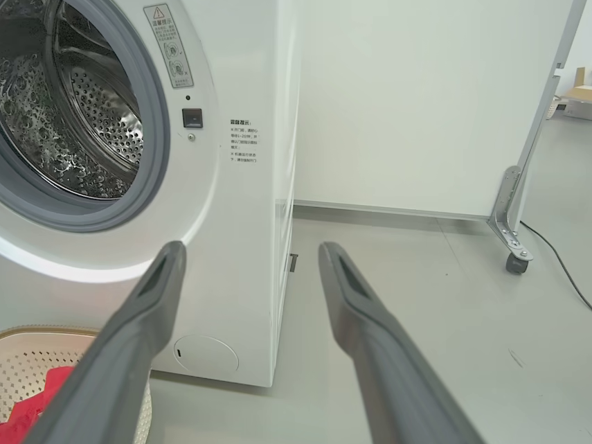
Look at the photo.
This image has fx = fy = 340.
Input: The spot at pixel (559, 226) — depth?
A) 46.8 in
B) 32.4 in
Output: A)
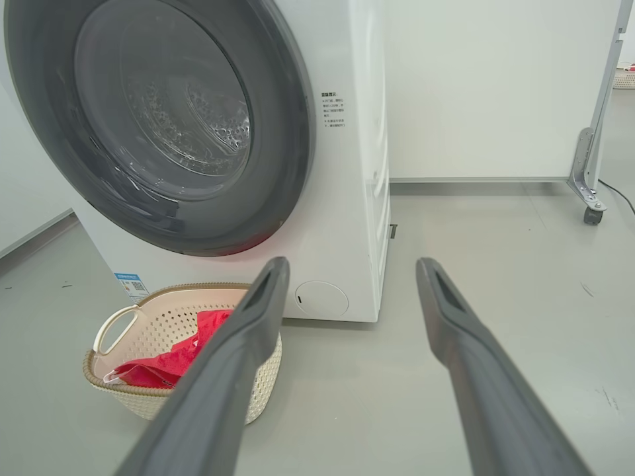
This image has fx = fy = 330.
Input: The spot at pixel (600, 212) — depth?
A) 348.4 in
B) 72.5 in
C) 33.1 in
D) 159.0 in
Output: C)
